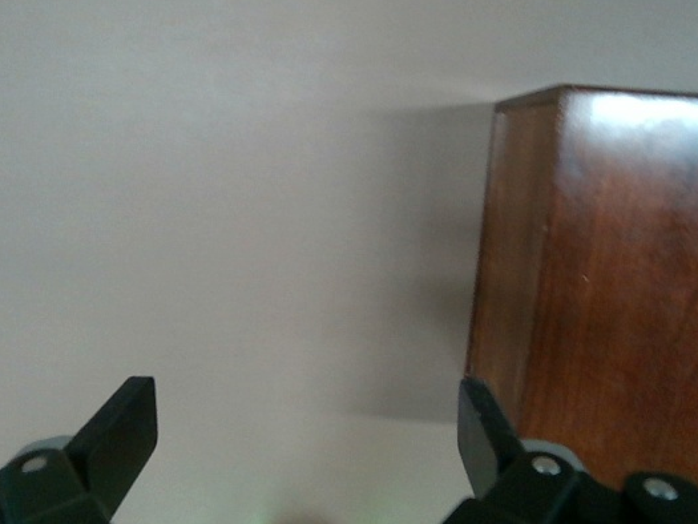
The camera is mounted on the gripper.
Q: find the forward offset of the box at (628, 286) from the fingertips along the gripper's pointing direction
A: about 24.8 cm
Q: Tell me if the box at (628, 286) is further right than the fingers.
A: yes
